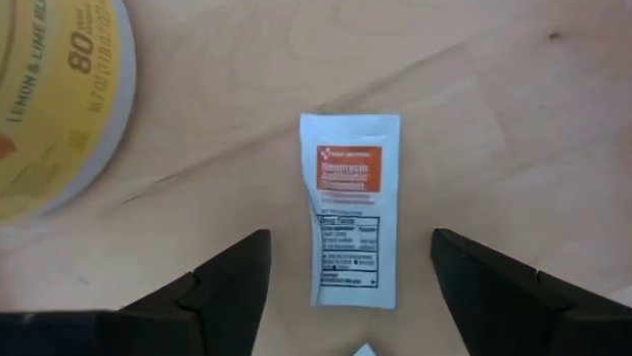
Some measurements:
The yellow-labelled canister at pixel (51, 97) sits 7.7 centimetres from the camera.
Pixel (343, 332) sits 10.7 centimetres from the camera.
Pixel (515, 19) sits 10.4 centimetres from the camera.
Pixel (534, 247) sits 10.3 centimetres from the camera.
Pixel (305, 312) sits 10.8 centimetres from the camera.
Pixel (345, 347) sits 10.7 centimetres from the camera.
